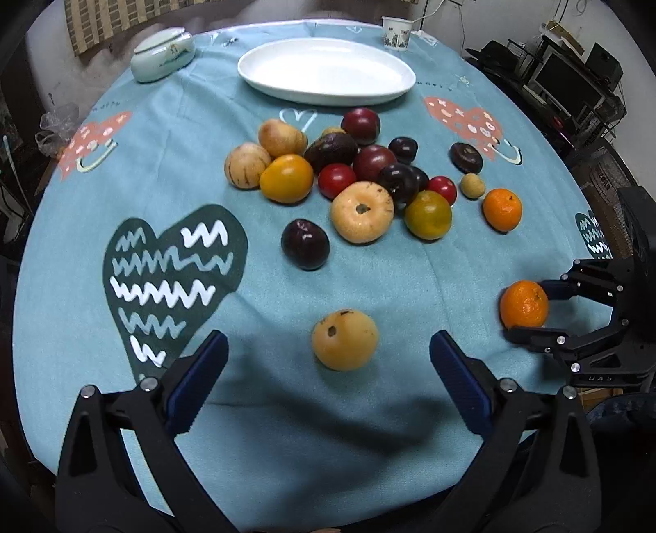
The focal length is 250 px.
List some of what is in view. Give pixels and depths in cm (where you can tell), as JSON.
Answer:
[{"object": "paper cup", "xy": [396, 32]}, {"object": "yellow-tan fruit", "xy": [344, 340], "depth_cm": 13.5}, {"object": "dark plum", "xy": [305, 243], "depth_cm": 16.2}, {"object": "lidded ceramic jar", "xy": [162, 53]}, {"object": "teal cloth", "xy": [369, 279], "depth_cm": 17.9}, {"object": "empty white oval plate", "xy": [325, 70], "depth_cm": 30.7}]

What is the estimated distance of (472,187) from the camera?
0.21 m

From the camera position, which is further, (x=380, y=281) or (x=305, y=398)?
(x=380, y=281)

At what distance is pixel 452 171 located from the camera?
0.24 metres

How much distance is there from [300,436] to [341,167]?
195mm

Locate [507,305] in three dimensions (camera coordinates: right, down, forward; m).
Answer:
(0.146, 0.037, 0.165)

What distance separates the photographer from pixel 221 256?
6.77 inches

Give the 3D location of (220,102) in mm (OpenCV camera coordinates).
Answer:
(-134, -197, 248)

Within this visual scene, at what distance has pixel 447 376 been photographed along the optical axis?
88 mm

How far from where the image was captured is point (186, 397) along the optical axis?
0.07 meters

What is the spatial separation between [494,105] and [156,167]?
21.79 inches

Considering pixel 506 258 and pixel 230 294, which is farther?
pixel 506 258

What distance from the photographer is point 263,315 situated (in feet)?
0.52

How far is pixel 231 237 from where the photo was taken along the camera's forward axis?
0.589ft

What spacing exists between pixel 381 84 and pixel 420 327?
335 millimetres

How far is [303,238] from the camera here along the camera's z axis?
0.16 m

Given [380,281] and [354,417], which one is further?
[380,281]

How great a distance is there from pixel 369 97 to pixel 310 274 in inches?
8.03
